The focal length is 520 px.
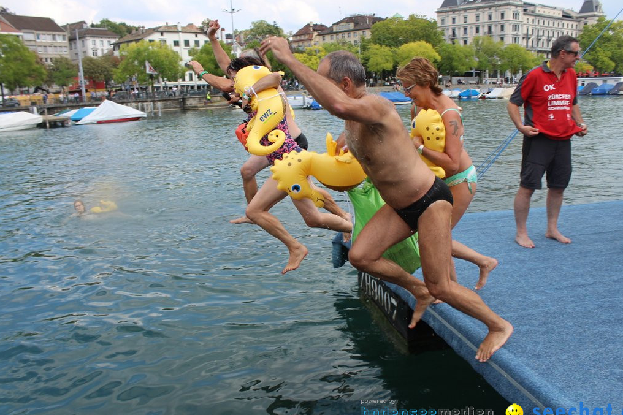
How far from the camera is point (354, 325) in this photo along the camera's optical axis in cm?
667

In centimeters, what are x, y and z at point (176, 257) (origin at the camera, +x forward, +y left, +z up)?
(949, 247, -92)

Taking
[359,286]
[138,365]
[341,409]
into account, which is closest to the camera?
[341,409]

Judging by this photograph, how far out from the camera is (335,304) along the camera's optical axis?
730cm

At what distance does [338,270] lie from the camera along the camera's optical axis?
863 centimetres

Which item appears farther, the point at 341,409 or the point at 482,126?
the point at 482,126

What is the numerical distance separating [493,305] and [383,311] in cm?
191

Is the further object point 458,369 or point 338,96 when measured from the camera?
point 458,369

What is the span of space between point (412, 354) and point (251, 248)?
15.7 feet

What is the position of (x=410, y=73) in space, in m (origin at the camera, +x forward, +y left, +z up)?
(5.17, -0.99, 1.35)

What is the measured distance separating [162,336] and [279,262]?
2.92 m

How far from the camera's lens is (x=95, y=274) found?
8788 mm

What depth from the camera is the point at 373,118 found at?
3.65 m

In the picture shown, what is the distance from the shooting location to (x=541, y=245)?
6.56 meters

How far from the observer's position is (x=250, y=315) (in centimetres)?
701

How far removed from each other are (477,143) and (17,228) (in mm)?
20971

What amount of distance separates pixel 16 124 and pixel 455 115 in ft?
174

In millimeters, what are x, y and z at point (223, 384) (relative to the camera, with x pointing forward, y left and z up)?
(5484, 931, -1869)

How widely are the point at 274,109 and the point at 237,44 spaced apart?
263 inches

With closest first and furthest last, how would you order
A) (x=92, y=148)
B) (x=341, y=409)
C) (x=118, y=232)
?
(x=341, y=409) → (x=118, y=232) → (x=92, y=148)

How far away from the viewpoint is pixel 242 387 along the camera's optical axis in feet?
17.7

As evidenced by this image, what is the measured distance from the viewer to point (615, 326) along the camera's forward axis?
14.3ft

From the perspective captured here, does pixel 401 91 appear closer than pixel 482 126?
Yes
